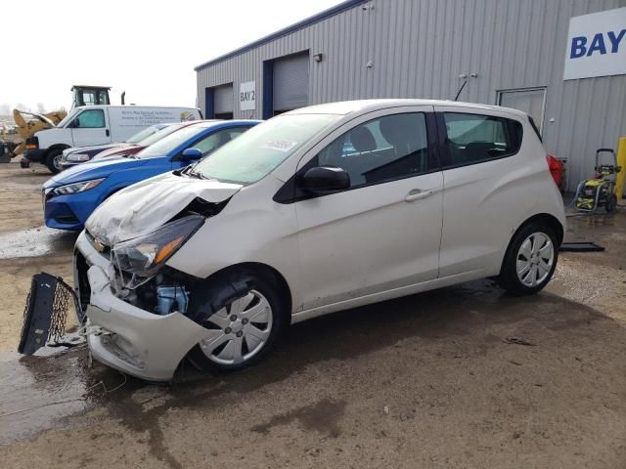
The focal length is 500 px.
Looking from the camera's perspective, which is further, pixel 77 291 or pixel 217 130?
pixel 217 130

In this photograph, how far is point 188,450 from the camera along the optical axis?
2.42 meters

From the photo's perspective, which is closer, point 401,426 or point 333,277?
point 401,426

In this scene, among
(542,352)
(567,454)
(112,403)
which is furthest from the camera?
(542,352)

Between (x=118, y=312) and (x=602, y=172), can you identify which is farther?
(x=602, y=172)

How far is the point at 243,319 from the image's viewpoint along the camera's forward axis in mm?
3002

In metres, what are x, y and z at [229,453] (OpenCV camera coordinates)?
(-0.40, 1.05, 2.40)

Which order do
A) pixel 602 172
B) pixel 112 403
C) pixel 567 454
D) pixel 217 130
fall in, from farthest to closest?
1. pixel 602 172
2. pixel 217 130
3. pixel 112 403
4. pixel 567 454

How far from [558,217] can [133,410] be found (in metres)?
3.68

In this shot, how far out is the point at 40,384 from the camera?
3.08m

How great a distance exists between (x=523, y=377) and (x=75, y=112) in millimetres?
16278

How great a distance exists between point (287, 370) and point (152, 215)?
1271 millimetres

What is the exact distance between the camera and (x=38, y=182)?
14969mm

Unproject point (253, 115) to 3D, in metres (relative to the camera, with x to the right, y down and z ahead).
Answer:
(-2.69, -5.40, 22.89)

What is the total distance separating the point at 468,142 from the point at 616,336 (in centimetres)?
180

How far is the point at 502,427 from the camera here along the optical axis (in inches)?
102

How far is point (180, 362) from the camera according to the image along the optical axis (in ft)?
9.49

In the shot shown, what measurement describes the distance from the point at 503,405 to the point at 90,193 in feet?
16.6

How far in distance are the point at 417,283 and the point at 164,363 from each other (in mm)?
1879

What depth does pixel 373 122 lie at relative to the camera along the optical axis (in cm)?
354

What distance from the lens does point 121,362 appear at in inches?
111

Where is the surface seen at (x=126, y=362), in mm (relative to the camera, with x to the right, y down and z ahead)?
(-1043, 720, 2818)

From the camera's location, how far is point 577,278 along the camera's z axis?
5.09 metres
